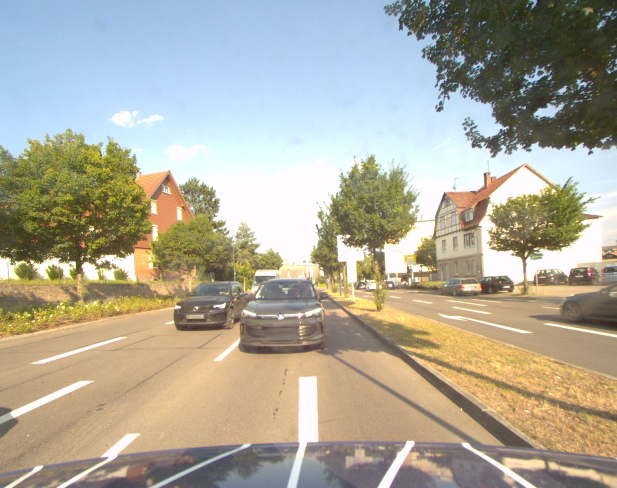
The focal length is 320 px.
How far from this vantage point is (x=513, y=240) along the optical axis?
76.5 ft

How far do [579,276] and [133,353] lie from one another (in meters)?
33.0

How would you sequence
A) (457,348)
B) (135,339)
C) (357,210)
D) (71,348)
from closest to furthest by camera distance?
(457,348)
(71,348)
(135,339)
(357,210)

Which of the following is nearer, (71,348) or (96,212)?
(71,348)

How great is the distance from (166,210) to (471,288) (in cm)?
3206

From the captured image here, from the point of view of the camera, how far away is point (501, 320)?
11.5 meters

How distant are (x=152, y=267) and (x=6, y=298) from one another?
15.5m

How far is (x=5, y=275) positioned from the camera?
839 inches

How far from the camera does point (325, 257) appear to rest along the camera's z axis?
35658 millimetres

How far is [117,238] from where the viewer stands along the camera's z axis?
53.6 feet

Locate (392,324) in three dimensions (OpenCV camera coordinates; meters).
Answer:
(2.77, 2.66, 10.13)

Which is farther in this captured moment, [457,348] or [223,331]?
[223,331]

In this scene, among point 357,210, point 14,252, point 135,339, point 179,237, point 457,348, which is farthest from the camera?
point 179,237

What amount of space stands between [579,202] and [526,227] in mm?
2989

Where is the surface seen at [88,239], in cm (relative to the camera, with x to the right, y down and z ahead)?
(-1148, -20, 1655)

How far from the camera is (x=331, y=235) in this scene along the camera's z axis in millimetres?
23752

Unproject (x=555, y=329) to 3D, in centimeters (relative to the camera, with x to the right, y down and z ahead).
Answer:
(743, 255, 932)

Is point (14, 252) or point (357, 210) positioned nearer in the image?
point (357, 210)

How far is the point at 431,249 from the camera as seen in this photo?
51.1 meters

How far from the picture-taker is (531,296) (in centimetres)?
2139

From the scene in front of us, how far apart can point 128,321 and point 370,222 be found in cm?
1171

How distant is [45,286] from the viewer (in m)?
20.4

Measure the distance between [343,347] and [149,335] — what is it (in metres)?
6.71
